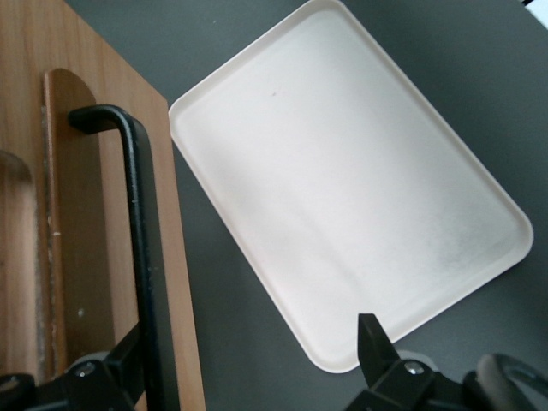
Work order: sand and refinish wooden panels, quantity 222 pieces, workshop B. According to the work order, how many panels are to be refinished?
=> The work order calls for 222 pieces.
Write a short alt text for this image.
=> An empty whitish tray rests on a grey surface next to a wooden piece with a black handle.
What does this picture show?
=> A pale rectangular tray with rounded corners lies on a dark grey surface beside a wooden panel with a black handle, with black gripper parts visible along the bottom edge.
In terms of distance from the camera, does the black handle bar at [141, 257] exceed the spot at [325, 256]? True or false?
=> False.
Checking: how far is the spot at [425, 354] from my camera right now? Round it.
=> Roughly 0.35 m.
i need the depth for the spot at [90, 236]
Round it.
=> It's roughly 0.15 m from the lens.
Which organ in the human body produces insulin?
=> The pancreas
